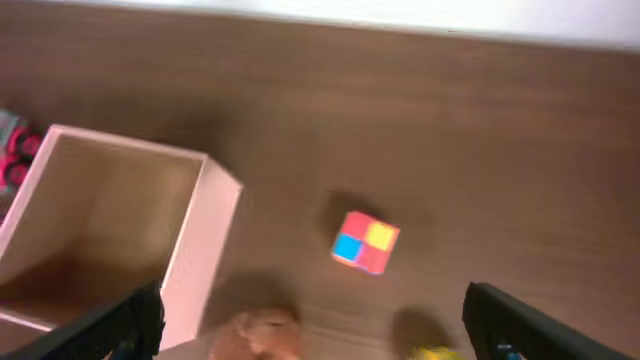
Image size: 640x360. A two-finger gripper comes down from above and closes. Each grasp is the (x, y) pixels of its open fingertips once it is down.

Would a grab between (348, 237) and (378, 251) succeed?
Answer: No

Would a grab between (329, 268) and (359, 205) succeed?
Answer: Yes

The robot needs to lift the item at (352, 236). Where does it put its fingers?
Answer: [[333, 231], [394, 258]]

